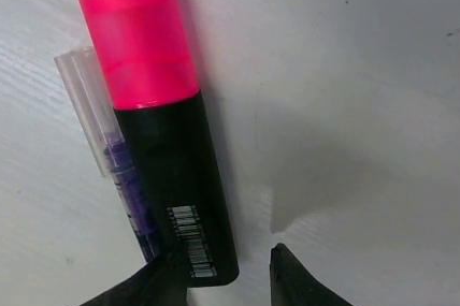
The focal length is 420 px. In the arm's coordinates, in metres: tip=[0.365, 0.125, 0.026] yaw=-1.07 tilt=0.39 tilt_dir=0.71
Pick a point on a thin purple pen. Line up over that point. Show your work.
Thin purple pen: pixel (121, 174)
Spot straight below the gripper: (227, 249)
Error right in the picture ≈ -0.037 m
Error up in the picture ≈ 0.027 m
Picture right, in the arm's axes = (cos(yaw), sin(yaw)) = (cos(-1.07), sin(-1.07)) = (0.480, -0.877)
Picture up, in the arm's axes = (-sin(yaw), cos(yaw)) = (0.877, 0.480)
Move = error right · picture right + error up · picture up = -0.037 · (0.480, -0.877) + 0.027 · (0.877, 0.480) = (0.006, 0.045) m
Target = tip + move = (0.365, 0.125) + (0.006, 0.045) = (0.371, 0.170) m
Distance to move = √(0.006² + 0.045²) = 0.045 m
Lined up to begin with (within 0.02 m)? 0.045 ≥ 0.02, so no
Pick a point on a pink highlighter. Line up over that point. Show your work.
Pink highlighter: pixel (164, 136)
Spot straight below the gripper: (227, 249)
Error right in the picture ≈ -0.017 m
Error up in the picture ≈ 0.044 m
Picture right, in the arm's axes = (cos(yaw), sin(yaw)) = (cos(-1.07), sin(-1.07)) = (0.480, -0.877)
Picture up, in the arm's axes = (-sin(yaw), cos(yaw)) = (0.877, 0.480)
Move = error right · picture right + error up · picture up = -0.017 · (0.480, -0.877) + 0.044 · (0.877, 0.480) = (0.030, 0.036) m
Target = tip + move = (0.365, 0.125) + (0.030, 0.036) = (0.395, 0.161) m
Distance to move = √(0.030² + 0.036²) = 0.047 m
Lined up to begin with (within 0.02 m)? 0.047 ≥ 0.02, so no
